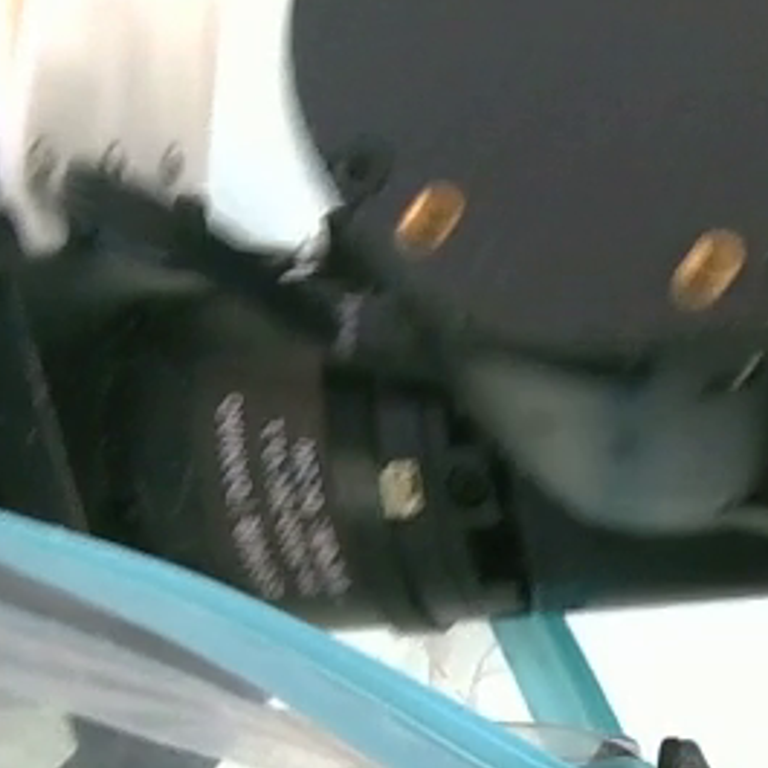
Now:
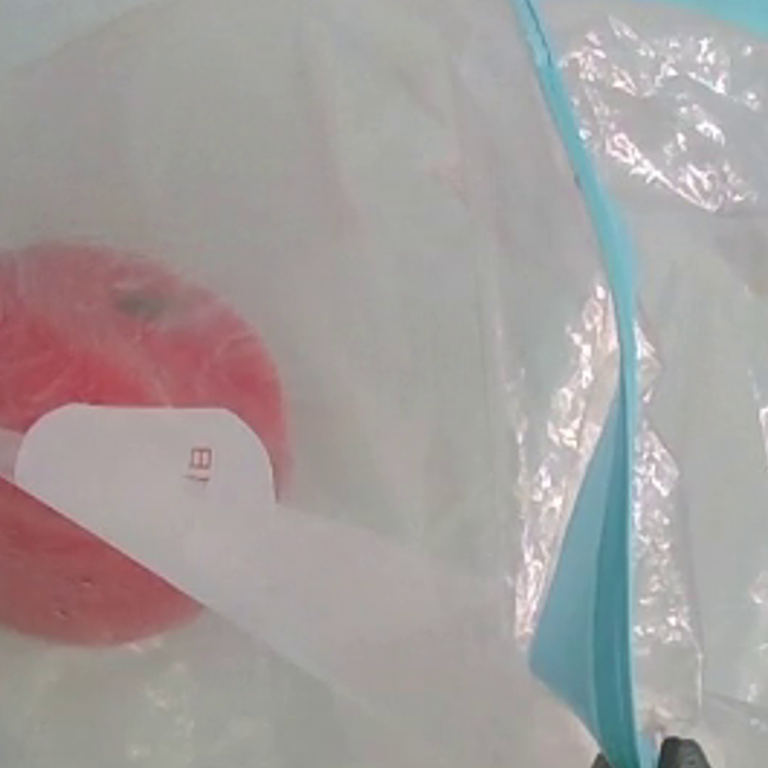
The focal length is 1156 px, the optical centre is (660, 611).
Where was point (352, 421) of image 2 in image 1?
hidden
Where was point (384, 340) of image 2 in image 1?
hidden
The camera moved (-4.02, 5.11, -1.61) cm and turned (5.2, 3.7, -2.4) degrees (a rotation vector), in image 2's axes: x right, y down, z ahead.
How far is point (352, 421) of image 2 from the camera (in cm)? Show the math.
Same point in image 1: hidden, so can't triangulate
Depth by eye ≈ 29.7 cm
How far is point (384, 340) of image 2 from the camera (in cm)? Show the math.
Same point in image 1: hidden, so can't triangulate
Depth by eye ≈ 30.4 cm
